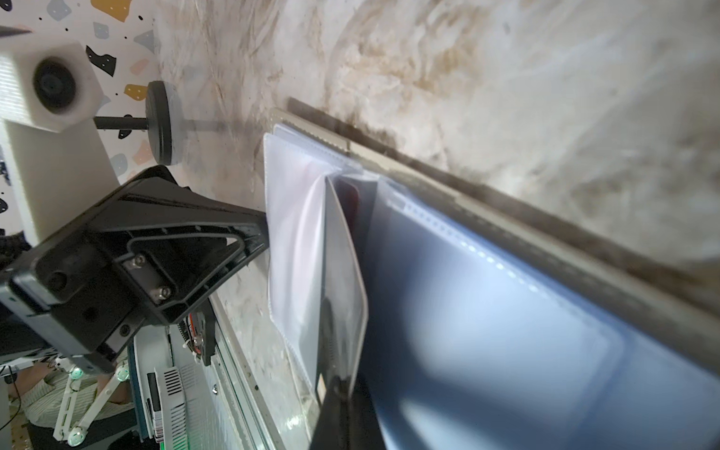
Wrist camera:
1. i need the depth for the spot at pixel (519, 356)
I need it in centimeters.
6.5 cm
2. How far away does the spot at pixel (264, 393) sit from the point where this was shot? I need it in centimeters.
22.3 cm
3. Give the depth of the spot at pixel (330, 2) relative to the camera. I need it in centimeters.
10.9 cm
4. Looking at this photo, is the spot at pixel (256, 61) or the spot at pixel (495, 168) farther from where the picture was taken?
The spot at pixel (256, 61)
